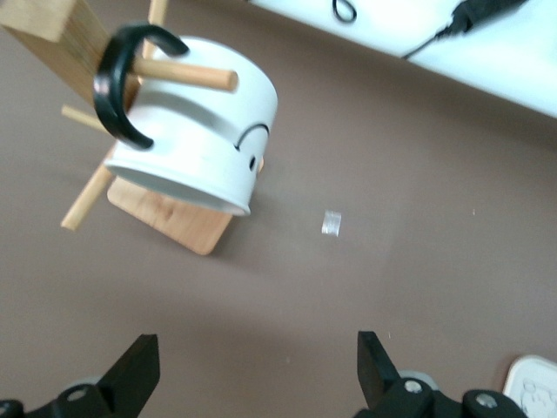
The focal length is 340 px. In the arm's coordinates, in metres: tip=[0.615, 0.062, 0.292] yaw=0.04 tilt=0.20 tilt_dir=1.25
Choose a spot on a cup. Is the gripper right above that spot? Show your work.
Cup: pixel (197, 138)
Spot straight below the gripper: (259, 281)
Offset right in the picture ≈ -0.034 m
Offset up in the picture ≈ 0.105 m
Picture right, in the arm's axes = (cos(yaw), sin(yaw)) = (cos(0.04), sin(0.04)) = (0.999, 0.040)
Picture up, in the arm's axes = (-sin(yaw), cos(yaw)) = (-0.040, 0.999)
Move = offset right × picture right + offset up × picture up = -0.034 × (0.999, 0.040) + 0.105 × (-0.040, 0.999) = (-0.038, 0.104) m
Goal = tip + move = (0.615, 0.062) + (-0.038, 0.104) = (0.577, 0.166) m
Length of the move = √((-0.038)² + 0.104²) = 0.111 m
Lined up (within 0.02 m)? 0.111 ≥ 0.02, so no
